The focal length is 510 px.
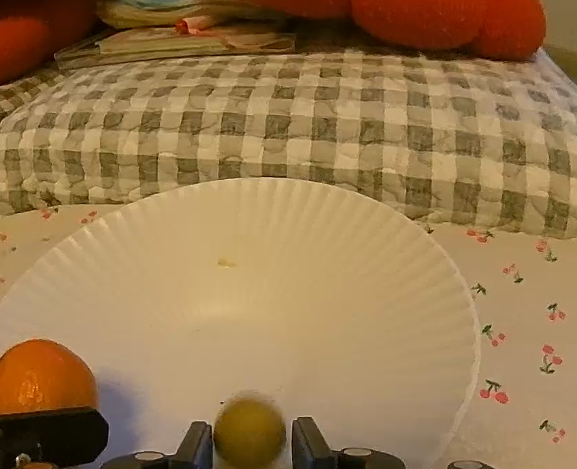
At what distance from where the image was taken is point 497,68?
38.4 cm

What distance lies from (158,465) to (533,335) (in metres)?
0.209

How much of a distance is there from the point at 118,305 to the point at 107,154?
14.6 centimetres

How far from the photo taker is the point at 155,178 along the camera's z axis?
0.341 m

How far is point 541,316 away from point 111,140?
299 mm

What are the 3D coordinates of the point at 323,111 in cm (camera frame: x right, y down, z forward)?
(2.4, -8.2, 32.8)

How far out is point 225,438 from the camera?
4.78 inches

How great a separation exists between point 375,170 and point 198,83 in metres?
0.152

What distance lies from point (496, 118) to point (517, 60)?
0.163 meters

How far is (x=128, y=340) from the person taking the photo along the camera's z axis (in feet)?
0.756

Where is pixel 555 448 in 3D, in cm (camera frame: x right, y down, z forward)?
(11.7, 8.6, 18.0)

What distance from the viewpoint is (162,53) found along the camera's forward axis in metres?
0.451

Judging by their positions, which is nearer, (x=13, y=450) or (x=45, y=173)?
(x=13, y=450)

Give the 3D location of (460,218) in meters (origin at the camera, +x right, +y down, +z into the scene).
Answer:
(0.108, -0.012, 0.306)

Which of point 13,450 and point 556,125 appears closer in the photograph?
point 13,450

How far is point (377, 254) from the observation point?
23.5 centimetres

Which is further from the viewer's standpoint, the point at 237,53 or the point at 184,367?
the point at 237,53

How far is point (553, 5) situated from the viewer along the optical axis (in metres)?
1.777

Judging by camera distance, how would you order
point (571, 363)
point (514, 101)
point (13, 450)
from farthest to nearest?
point (514, 101)
point (571, 363)
point (13, 450)

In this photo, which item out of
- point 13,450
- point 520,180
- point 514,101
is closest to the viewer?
point 13,450

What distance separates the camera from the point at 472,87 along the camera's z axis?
33.5 cm

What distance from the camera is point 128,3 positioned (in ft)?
1.757

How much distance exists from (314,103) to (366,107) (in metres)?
0.035
